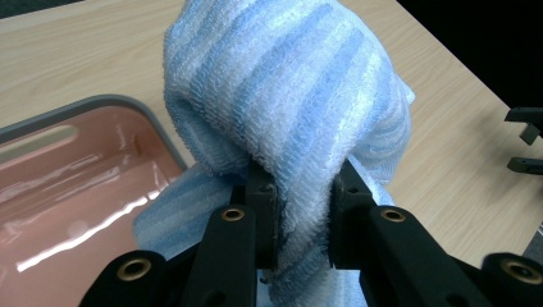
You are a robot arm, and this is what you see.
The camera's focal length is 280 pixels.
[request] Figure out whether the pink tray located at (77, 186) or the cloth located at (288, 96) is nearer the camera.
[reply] cloth
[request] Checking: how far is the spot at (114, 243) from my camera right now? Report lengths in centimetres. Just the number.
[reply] 26
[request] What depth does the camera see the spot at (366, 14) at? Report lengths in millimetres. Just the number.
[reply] 507
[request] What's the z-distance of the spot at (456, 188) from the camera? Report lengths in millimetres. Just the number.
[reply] 379
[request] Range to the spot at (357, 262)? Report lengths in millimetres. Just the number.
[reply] 81
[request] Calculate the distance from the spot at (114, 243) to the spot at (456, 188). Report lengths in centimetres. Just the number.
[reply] 42
